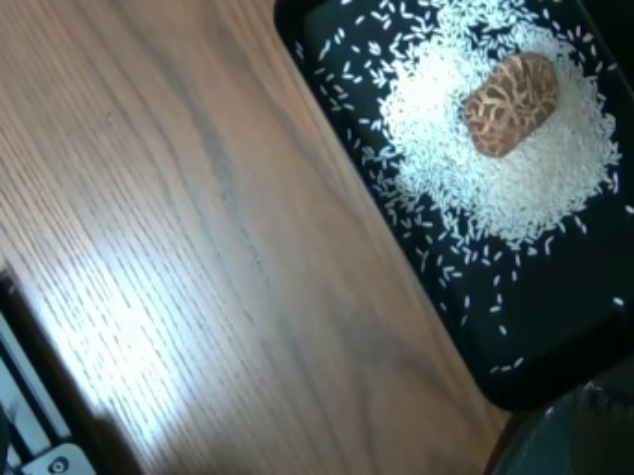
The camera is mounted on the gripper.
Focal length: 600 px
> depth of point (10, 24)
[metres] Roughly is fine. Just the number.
0.35
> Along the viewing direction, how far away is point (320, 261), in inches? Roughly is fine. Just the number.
14
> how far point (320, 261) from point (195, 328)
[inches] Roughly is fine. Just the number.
3
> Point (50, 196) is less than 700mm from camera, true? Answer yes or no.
yes
